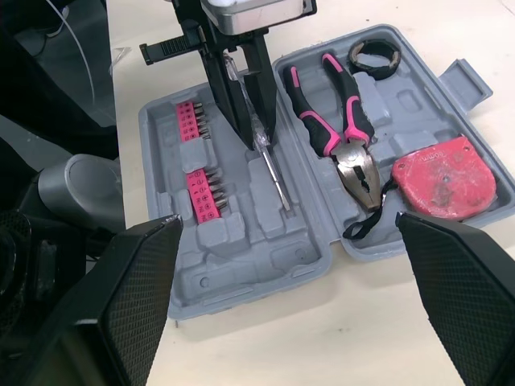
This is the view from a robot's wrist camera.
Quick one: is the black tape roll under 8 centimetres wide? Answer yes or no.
Yes.
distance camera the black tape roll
~29 centimetres.
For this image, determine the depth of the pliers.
~23 centimetres.
